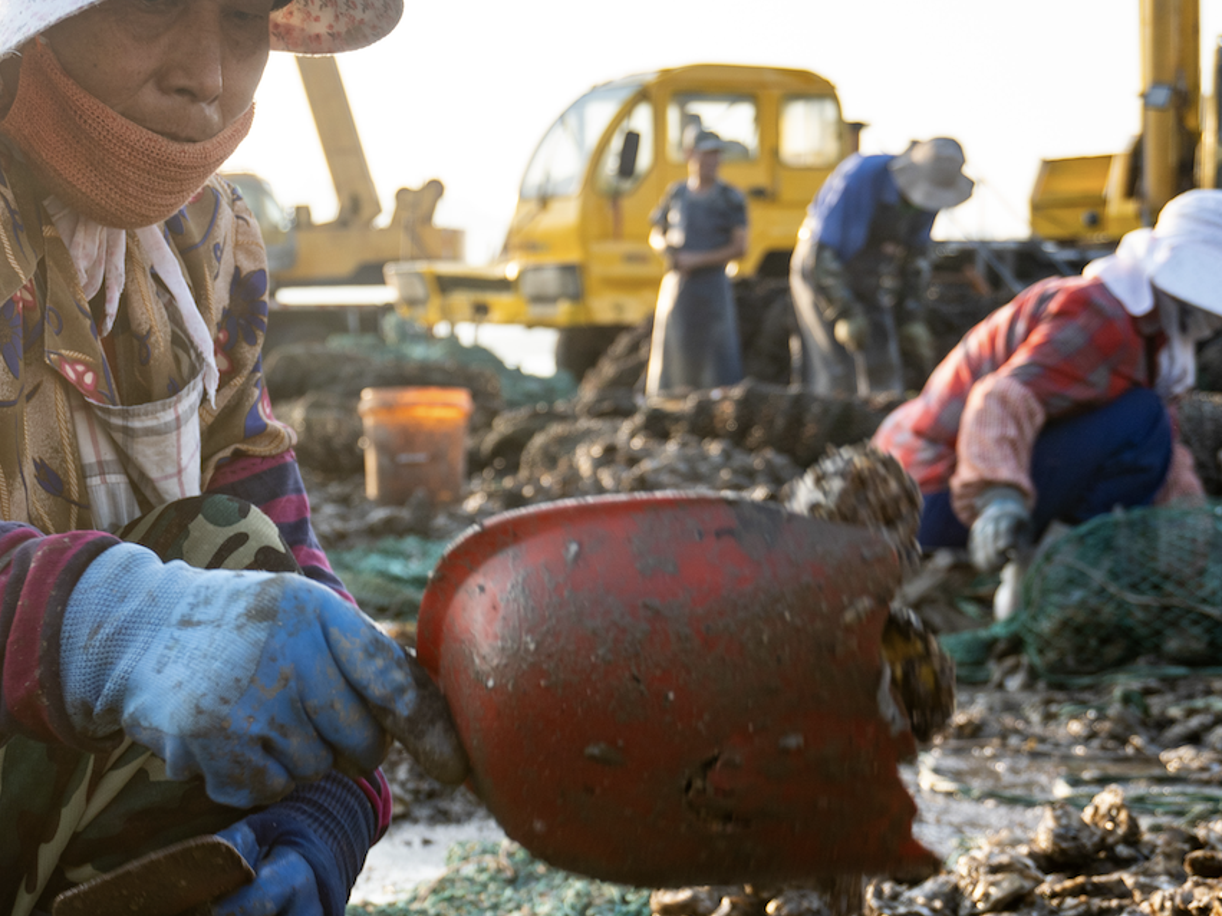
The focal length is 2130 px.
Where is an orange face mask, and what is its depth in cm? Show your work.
Position in the image: (106, 148)
Opposite edges: (10, 104), (197, 191)
Apparent size = √((197 − 10)² + (191 − 104)²) = 206 px
True size ≈ 12.3 cm
Depth = focal length × true size ÷ apparent size = 2130 × 12.3 ÷ 206 = 127.2 cm
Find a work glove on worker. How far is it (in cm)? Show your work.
Position in the image: (244, 679)
Opposite edges: (65, 629), (458, 737)
Apparent size = √((458 − 65)² + (737 − 629)²) = 408 px
True size ≈ 19.6 cm
Depth = focal length × true size ÷ apparent size = 2130 × 19.6 ÷ 408 = 102.3 cm
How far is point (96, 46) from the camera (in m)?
1.221
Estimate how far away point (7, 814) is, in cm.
127.2
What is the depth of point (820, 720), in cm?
103.4
